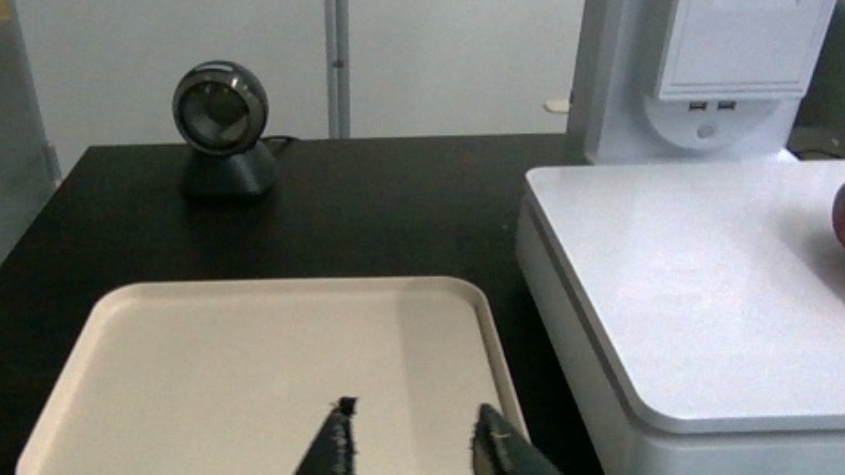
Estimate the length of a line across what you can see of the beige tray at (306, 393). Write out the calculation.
True span ≈ 30.1 cm
Edges: (50, 397), (514, 390)
Span in the image = √((514 - 50)² + (397 - 390)²) = 464 px
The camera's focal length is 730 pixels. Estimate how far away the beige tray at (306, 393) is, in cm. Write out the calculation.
Distance from the camera = focal length × true span / span in the image = 730 × 30.1 / 464 = 47.4 cm
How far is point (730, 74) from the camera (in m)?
0.576
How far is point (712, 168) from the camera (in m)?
0.561
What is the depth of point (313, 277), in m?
0.605
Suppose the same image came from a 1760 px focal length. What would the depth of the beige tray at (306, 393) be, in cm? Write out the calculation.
Distance from the camera = focal length × true span / span in the image = 1760 × 30.1 / 464 = 114.2 cm
